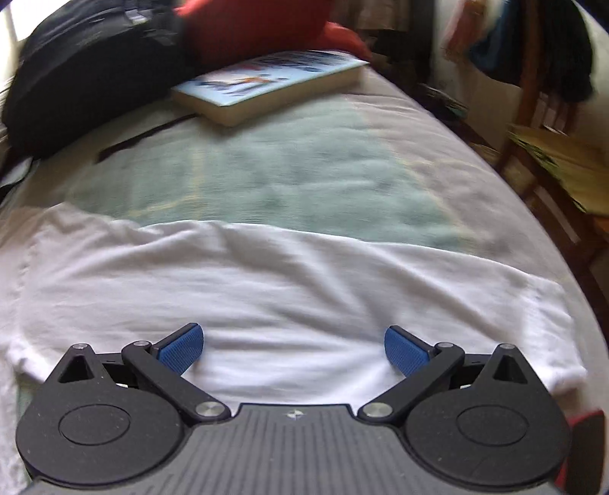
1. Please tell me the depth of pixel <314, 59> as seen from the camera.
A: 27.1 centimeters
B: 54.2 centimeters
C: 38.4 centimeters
C
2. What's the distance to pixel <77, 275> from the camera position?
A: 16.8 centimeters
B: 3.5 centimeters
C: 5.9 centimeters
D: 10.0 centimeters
A
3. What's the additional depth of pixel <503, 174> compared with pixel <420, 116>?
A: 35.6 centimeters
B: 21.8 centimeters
A
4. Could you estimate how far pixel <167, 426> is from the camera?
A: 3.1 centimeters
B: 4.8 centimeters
B
